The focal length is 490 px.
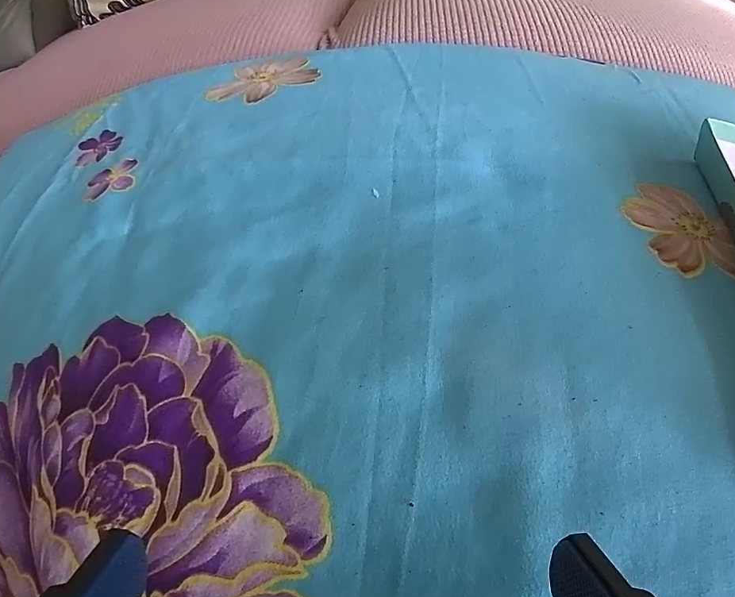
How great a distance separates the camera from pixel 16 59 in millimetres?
882

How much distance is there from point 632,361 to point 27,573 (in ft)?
0.83

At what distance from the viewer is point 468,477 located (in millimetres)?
148

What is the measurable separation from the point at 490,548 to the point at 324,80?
0.33 m

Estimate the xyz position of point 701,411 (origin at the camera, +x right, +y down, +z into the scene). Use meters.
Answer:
(0.129, 0.036, 0.151)

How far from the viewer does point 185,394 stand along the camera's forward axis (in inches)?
7.07

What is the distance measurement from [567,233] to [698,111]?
8.22 inches

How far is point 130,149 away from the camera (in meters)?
0.32

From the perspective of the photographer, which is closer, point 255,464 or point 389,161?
point 255,464

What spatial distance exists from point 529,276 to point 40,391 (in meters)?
0.23

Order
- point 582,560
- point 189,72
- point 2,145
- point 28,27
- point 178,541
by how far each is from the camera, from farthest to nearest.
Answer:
point 28,27 → point 2,145 → point 189,72 → point 178,541 → point 582,560

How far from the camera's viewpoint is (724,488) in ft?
0.43

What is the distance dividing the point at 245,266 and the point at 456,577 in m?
0.16

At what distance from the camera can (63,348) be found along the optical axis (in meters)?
0.20

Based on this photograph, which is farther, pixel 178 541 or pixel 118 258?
pixel 118 258

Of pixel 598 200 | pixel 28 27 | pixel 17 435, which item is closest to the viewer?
pixel 17 435

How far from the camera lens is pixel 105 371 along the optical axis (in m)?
0.19

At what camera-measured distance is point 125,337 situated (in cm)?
20.3

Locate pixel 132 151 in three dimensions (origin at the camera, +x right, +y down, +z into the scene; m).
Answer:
(-0.167, -0.114, 0.315)

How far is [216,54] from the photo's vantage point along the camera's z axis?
464 millimetres

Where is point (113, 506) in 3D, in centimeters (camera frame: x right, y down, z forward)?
(-9.4, 7.3, 14.9)

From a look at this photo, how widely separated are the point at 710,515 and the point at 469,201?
0.18 metres

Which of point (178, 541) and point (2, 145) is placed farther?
point (2, 145)
